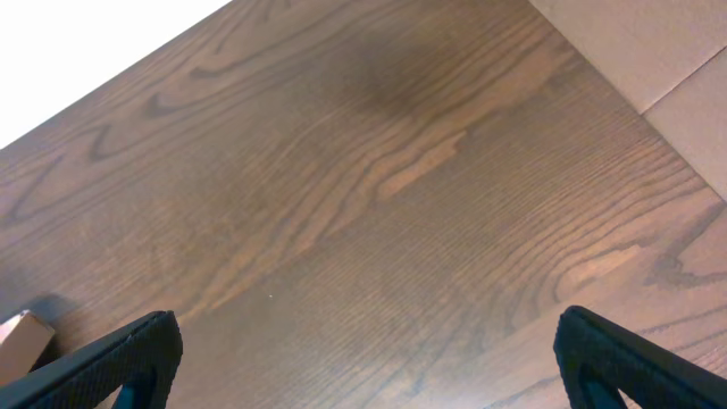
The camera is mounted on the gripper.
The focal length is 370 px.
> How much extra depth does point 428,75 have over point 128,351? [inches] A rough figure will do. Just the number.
14
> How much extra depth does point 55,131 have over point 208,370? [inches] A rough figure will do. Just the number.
4
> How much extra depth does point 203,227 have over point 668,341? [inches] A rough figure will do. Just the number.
4
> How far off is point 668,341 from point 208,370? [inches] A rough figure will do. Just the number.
18
